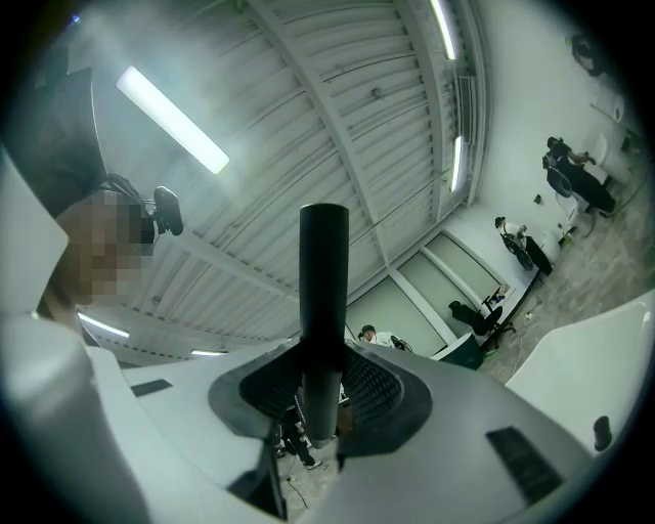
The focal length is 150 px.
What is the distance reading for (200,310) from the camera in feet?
6.506

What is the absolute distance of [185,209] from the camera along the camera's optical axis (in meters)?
1.128

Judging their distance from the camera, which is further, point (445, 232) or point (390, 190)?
point (445, 232)

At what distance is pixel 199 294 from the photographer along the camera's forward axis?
5.905 ft

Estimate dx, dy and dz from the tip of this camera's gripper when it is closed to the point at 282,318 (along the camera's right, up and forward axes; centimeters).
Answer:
(-91.6, -115.5, 309.4)

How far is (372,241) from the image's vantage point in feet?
8.956

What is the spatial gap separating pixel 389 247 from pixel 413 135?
2.100 metres

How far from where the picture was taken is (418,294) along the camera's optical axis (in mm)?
2842

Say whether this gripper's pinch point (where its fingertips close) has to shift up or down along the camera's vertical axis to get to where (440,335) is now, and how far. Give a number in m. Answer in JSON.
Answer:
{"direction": "down", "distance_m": 1.269}

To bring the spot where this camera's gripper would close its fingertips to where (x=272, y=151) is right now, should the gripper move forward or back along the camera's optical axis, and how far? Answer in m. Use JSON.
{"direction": "forward", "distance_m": 1.090}

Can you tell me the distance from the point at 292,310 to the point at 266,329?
2.631 feet

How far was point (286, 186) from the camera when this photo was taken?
4.852 feet

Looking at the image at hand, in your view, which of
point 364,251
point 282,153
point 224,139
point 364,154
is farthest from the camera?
point 364,251

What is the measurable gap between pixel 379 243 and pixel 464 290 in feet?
6.513

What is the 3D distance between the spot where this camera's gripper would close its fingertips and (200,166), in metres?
1.636

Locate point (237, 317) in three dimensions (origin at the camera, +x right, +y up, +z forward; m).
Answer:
(-1.591, -0.991, 2.516)

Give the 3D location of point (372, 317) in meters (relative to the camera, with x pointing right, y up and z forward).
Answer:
(0.985, -1.151, 3.096)

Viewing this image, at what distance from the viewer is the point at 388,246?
121.72 inches

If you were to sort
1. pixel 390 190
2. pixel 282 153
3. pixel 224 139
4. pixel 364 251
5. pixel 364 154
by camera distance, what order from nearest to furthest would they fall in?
pixel 224 139, pixel 282 153, pixel 364 154, pixel 390 190, pixel 364 251

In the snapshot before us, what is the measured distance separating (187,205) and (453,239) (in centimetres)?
463.1

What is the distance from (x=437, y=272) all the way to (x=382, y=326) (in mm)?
1654

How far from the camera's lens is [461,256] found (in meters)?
2.755

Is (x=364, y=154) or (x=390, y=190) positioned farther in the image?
(x=390, y=190)

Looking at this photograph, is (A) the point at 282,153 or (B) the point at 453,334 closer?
(A) the point at 282,153

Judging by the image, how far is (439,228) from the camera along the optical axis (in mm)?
3146

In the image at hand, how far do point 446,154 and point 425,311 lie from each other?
295.7cm

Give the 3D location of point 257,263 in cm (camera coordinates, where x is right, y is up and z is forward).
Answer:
(-90.3, -0.2, 195.8)
